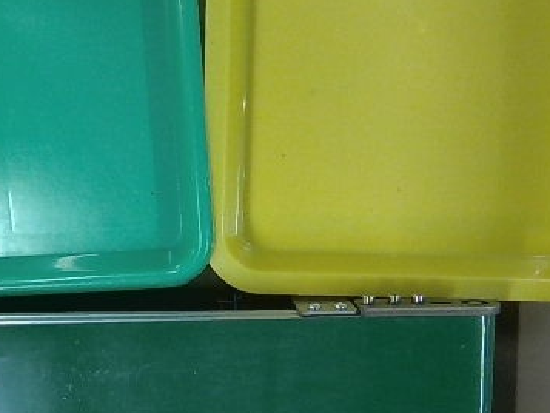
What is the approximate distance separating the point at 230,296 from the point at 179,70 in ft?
0.476

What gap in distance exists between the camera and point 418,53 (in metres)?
0.460

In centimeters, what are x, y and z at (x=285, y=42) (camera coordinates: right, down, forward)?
(0.7, -10.1, 45.4)

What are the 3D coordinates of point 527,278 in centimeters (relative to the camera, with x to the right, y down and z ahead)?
(15.9, 4.5, 44.8)

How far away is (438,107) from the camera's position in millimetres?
463

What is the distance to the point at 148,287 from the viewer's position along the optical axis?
0.430 meters

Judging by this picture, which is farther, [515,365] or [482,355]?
[515,365]

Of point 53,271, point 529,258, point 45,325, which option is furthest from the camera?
point 529,258

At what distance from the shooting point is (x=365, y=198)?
464 mm

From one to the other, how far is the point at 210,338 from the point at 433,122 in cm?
19.9

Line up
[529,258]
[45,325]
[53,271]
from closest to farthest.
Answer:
[45,325] → [53,271] → [529,258]

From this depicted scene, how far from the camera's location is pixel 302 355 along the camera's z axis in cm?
39.7

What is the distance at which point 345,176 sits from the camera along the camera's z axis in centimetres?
46.3

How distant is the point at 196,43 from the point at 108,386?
0.203 m

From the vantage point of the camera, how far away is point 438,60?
461 mm

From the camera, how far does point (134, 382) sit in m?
0.394

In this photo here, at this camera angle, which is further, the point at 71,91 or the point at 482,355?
the point at 71,91

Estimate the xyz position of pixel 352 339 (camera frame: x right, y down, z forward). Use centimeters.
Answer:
(4.3, 7.5, 39.8)

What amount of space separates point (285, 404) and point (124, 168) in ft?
0.580

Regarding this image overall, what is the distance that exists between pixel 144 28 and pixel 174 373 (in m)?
0.209

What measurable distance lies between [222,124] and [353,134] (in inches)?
3.43

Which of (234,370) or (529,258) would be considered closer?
(234,370)

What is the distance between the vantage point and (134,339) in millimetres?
392
